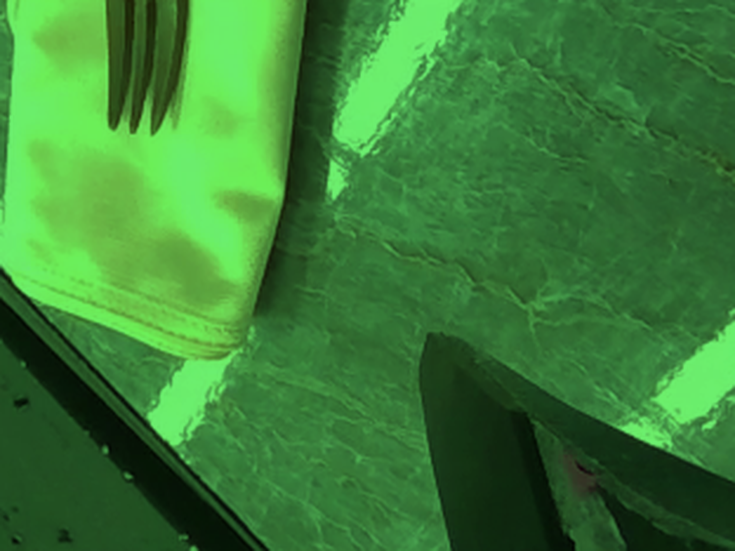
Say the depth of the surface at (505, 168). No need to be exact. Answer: 8 inches
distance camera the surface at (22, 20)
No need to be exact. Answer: 9 inches
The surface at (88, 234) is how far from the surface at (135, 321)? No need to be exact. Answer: 1 inch
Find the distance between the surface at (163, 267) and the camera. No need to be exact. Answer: 9 inches
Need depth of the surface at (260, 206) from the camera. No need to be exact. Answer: 9 inches
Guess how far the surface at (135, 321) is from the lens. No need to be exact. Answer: 9 inches
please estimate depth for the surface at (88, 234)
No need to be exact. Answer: 10 inches
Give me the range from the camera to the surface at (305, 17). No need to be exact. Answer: 9 inches
